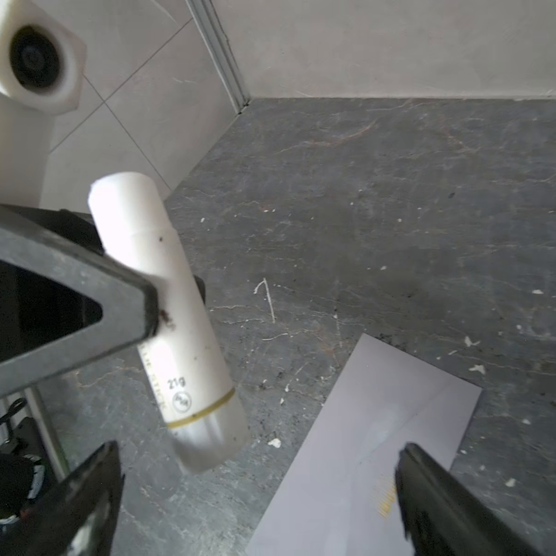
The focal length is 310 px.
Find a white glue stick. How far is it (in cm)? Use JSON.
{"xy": [168, 327], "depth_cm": 9.7}
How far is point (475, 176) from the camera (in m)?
0.378
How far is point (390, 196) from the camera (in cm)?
41.6
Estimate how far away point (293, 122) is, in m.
0.615
